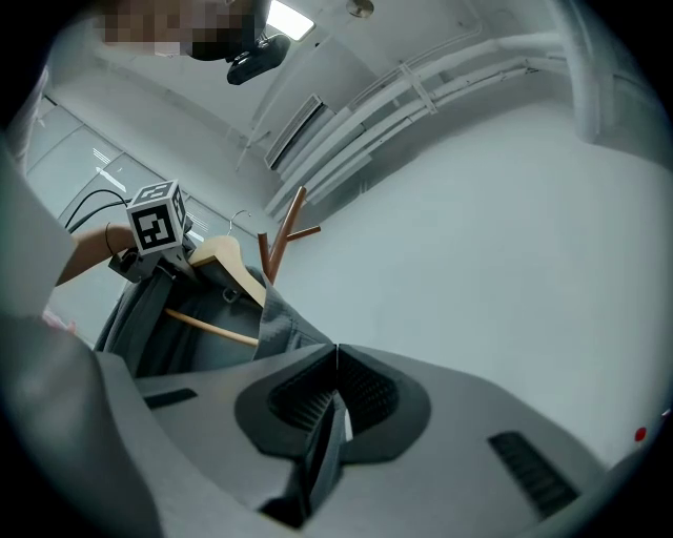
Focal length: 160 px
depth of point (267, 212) The depth of point (267, 212) is 1.4 metres.
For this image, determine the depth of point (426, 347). Point (426, 347) is at a depth of 0.5 metres.
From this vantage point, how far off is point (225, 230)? From the viewpoint of this photo, point (225, 230) is 1.1 metres away.
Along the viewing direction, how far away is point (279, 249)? Point (279, 249) appears at a camera distance of 0.3 metres.
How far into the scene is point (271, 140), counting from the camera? The range from the camera to point (271, 140) is 1.2 metres.
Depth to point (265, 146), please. The range from the camera to point (265, 146) is 1.3 metres.
